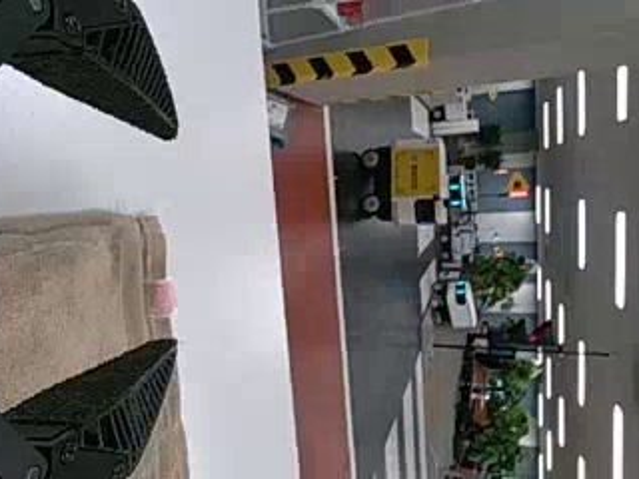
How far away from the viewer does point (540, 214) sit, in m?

~8.362m.

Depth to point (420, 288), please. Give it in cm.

~630.2cm.

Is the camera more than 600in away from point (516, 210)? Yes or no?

No.

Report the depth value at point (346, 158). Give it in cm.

~337.5cm.

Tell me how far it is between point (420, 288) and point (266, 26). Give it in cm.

~494.7cm.

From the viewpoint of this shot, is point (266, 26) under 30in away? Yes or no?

No.

